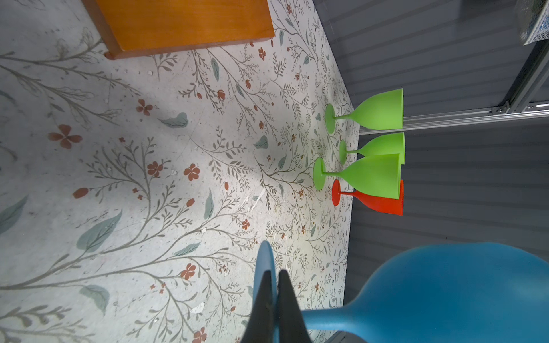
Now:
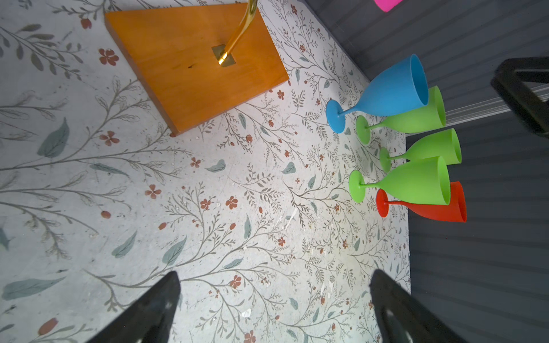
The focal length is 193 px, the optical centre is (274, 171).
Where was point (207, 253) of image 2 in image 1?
[152, 236]
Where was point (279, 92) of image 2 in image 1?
[260, 49]
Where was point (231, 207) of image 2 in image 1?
[190, 178]
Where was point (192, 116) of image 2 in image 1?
[146, 35]
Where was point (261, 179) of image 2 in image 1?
[231, 149]
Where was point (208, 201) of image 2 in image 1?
[160, 166]
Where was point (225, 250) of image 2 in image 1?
[178, 233]
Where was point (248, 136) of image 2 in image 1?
[220, 92]
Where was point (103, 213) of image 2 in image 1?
out of view
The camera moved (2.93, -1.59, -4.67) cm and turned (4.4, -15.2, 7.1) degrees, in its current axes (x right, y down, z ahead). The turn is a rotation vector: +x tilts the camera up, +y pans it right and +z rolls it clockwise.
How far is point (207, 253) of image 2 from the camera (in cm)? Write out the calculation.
In image 1: (152, 236)
Lens distortion: small
Without the rotation = (152, 236) rotated by (-4.4, 15.2, -7.1) degrees = (221, 255)
Disparity in x = 221 - 207 = 14 px
Pixels from centre = 221 - 274 = -53 px
Depth = (focal length × move right - pixels from centre × move ahead) / disparity = (193 × 2.93 - (-53) × (-4.67)) / 14 = (565.49 - 247.51) / 14 = 317.98 / 14 = 22.7 cm
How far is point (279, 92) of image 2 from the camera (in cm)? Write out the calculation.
In image 1: (260, 49)
Lens distortion: small, but non-square pixels can throw off triangulation
Depth by eye ≈ 34.3 cm
